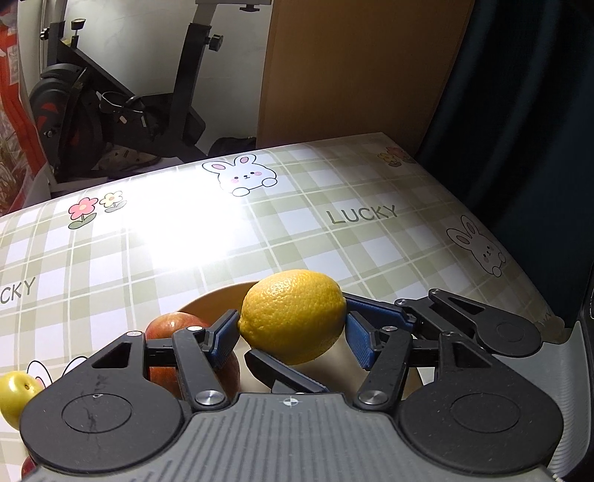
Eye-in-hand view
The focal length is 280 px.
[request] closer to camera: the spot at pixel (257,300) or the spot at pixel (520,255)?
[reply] The spot at pixel (257,300).
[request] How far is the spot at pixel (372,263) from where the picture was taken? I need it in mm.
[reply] Approx. 259 mm.
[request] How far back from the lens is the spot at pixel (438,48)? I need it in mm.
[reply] Approx. 321 mm.
